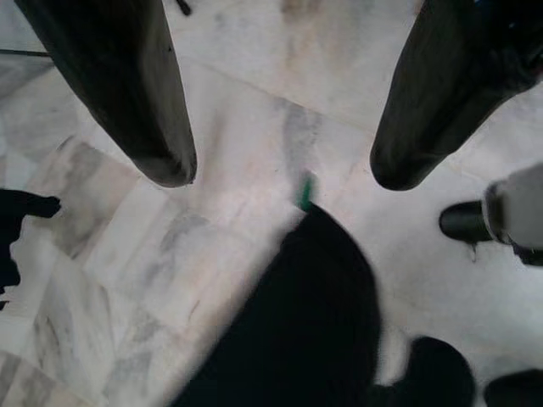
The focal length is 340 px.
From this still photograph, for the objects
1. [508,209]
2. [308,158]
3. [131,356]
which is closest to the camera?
[508,209]

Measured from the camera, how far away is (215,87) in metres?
0.744

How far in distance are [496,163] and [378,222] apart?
212 millimetres

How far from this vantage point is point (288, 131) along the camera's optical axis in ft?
2.231

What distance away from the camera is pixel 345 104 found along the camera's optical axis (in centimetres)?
64.1

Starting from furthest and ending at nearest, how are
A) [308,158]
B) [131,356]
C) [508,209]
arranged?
1. [131,356]
2. [308,158]
3. [508,209]

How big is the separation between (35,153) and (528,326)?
1.196 metres

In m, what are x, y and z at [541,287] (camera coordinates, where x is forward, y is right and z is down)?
(0.515, 0.418, 0.121)

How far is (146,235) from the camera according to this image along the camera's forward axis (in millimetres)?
797

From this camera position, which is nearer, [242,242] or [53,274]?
[242,242]

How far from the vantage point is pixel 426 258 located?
0.574 metres

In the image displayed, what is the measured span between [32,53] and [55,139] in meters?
0.215

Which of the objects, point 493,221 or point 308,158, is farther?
point 308,158

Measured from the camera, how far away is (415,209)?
58.7cm

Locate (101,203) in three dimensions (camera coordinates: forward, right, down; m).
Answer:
(0.853, -0.435, -0.015)

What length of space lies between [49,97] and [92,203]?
336 mm

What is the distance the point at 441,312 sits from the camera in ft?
1.836

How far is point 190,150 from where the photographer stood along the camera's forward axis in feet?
0.315

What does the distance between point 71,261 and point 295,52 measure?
2.508ft

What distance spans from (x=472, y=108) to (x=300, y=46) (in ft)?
2.266

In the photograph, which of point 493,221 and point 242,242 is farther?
point 242,242

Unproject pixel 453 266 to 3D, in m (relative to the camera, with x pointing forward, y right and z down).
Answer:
(0.558, 0.304, 0.097)

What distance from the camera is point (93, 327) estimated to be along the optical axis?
2.763 feet
